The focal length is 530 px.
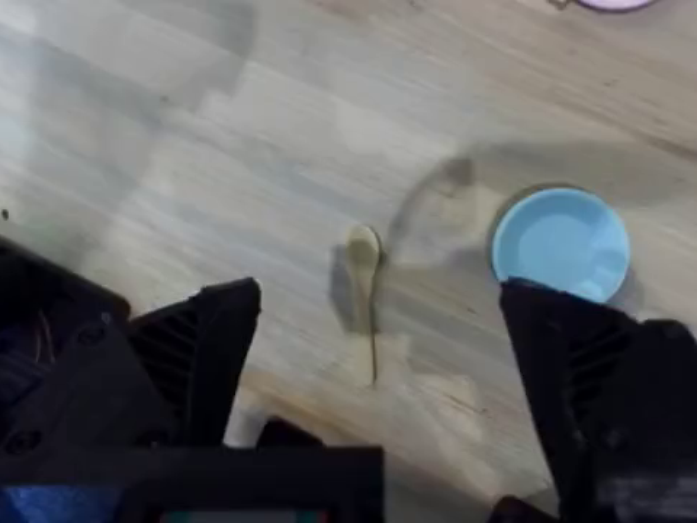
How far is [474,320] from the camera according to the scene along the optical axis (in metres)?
0.346

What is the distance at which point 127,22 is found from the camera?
363 millimetres

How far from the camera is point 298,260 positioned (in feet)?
1.204

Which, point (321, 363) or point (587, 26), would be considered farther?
point (321, 363)

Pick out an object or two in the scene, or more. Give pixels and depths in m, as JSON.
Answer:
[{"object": "wooden spoon", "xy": [368, 279], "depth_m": 0.354}, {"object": "light-blue plate", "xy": [561, 243], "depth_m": 0.319}]

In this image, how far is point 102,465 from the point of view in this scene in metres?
0.104

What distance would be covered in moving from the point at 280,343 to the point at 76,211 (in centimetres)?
18.0

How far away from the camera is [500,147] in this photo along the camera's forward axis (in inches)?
12.68

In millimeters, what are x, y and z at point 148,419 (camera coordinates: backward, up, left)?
(-117, -34, 43)

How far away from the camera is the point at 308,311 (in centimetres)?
37.2

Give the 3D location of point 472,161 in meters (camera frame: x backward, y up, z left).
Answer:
(-0.328, 0.062, -0.078)

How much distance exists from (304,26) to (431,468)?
31.0 cm

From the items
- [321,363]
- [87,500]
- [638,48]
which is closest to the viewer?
[87,500]

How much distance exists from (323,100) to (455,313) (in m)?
0.163

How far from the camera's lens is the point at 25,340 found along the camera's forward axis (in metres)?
0.417

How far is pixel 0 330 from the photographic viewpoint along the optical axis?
1.278 ft

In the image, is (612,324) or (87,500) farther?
(612,324)

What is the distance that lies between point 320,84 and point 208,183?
4.07 inches
